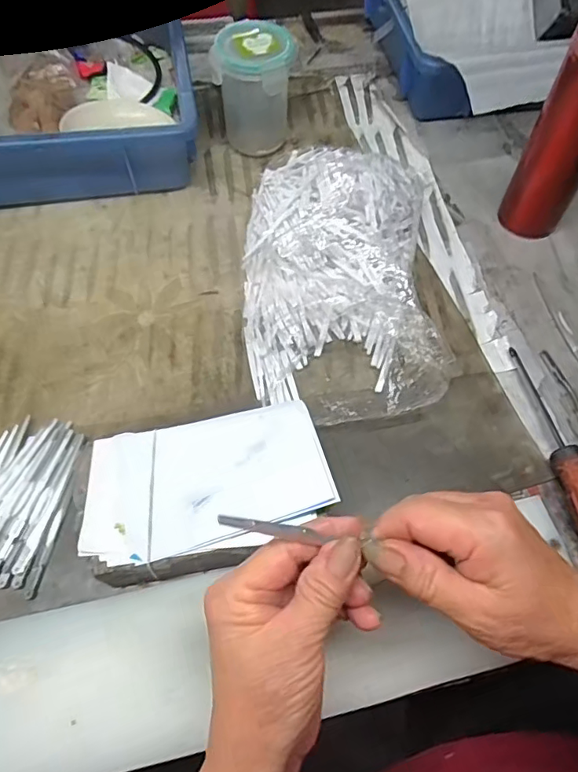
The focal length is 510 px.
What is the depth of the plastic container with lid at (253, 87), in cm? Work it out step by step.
Edge pixels: (258, 20), (241, 154)
Real span ≈ 14.1 cm
Span in pixels = √((258 - 241)² + (154 - 20)²) = 135 px
Distance from the camera = focal length × real span / span in pixels = 510 × 14.1 / 135 = 53.3 cm
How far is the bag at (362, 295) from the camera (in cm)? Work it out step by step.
Edge pixels: (330, 146), (330, 425)
Real span ≈ 24.6 cm
Span in pixels = 425 - 146 = 279 px
Distance from the camera = focal length × real span / span in pixels = 510 × 24.6 / 279 = 45.0 cm
